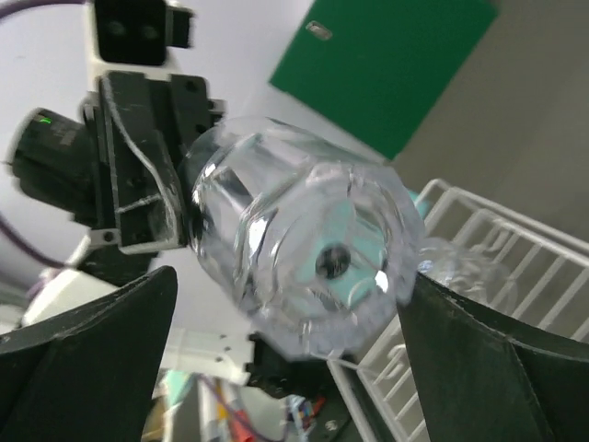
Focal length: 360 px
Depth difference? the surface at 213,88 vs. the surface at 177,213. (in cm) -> 54.7
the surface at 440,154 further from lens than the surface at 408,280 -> Yes.
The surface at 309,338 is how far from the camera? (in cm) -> 10.8
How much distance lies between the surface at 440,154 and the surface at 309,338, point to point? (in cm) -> 57.4
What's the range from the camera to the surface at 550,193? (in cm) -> 41.7
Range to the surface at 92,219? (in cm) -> 28.1
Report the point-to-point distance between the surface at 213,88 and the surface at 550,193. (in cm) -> 57.3
